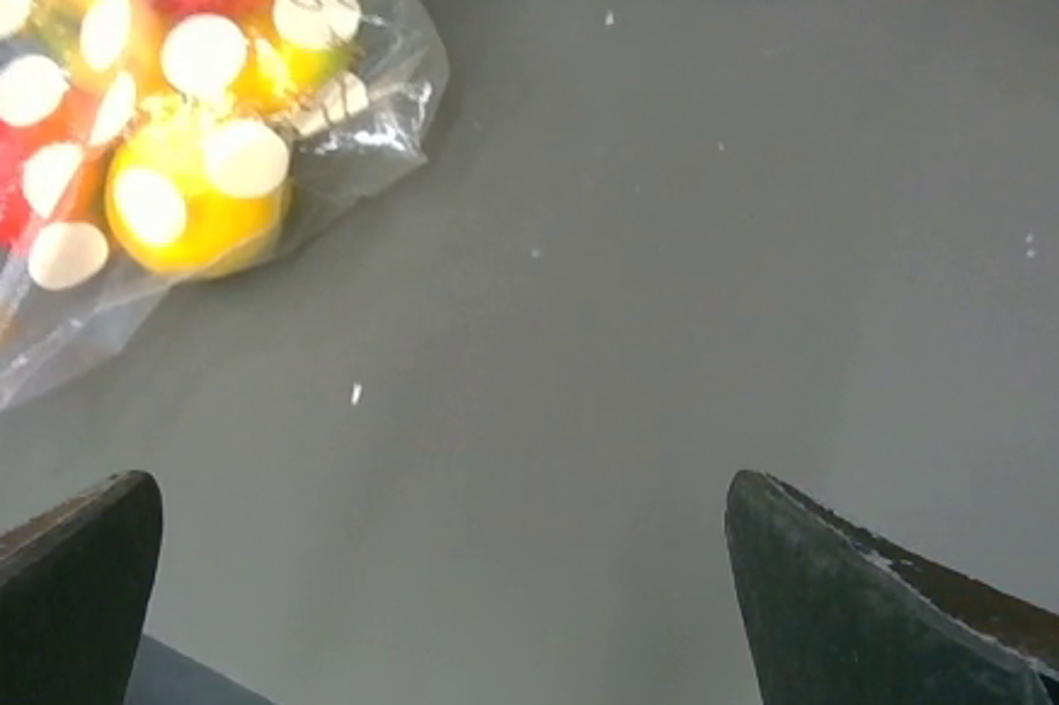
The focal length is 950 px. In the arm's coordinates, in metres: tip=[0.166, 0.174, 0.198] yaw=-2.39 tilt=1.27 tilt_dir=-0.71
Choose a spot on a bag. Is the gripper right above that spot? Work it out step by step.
Bag: pixel (178, 52)
Where the gripper would land: (637, 619)
Offset right in the picture ≈ -0.130 m
Offset up in the picture ≈ 0.185 m
Picture right, in the arm's axes = (cos(yaw), sin(yaw)) = (cos(-2.39), sin(-2.39)) = (-0.731, -0.683)
Picture up, in the arm's axes = (-sin(yaw), cos(yaw)) = (0.683, -0.731)
Move = offset right × picture right + offset up × picture up = -0.130 × (-0.731, -0.683) + 0.185 × (0.683, -0.731) = (0.221, -0.046) m
New position = tip + move = (0.166, 0.174) + (0.221, -0.046) = (0.387, 0.128) m
Distance to move = √(0.221² + (-0.046)²) = 0.226 m
Lined up (within 0.02 m)? 0.226 ≥ 0.02, so no
